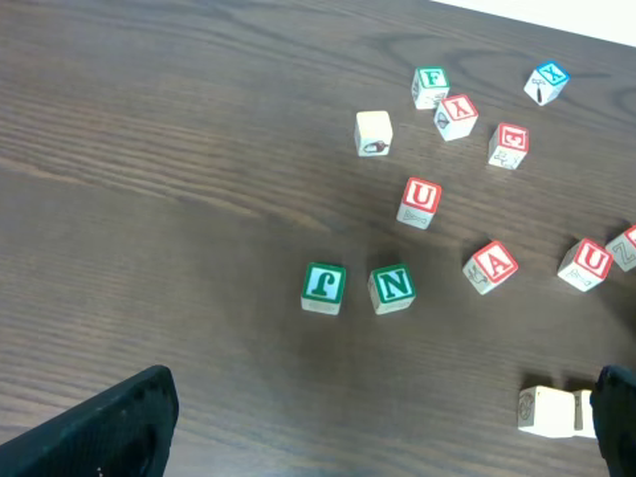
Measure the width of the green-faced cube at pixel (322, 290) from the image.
Maybe 2.9 cm.
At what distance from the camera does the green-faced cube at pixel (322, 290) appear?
Around 32.8 cm.
